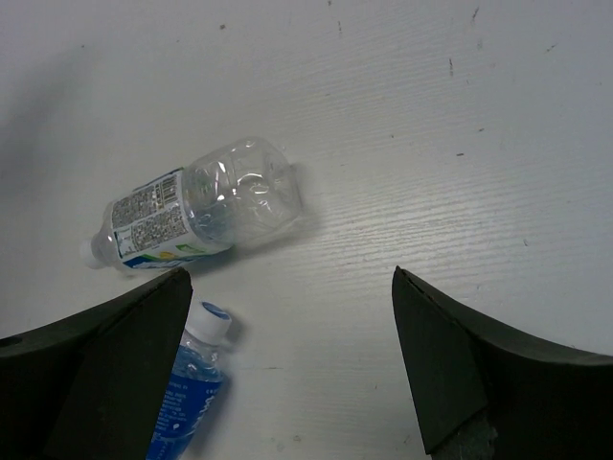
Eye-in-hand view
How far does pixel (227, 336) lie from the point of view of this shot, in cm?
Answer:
30.9cm, roughly.
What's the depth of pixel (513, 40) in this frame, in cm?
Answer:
Somewhere near 26.2cm.
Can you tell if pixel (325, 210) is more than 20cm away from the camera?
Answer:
yes
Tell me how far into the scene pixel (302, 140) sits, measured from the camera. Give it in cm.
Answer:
The camera is 31.4cm from pixel (302, 140).
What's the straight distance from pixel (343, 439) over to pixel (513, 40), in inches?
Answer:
Roughly 12.0in.
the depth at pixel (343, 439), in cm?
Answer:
It's about 26.0cm away.
